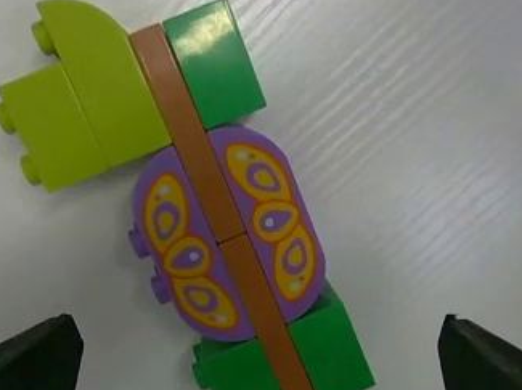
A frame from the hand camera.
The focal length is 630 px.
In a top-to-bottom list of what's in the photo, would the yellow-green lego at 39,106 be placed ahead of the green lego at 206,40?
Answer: no
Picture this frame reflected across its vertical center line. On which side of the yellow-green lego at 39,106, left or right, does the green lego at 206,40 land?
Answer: left
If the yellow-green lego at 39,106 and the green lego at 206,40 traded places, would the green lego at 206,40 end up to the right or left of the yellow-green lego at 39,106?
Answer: left
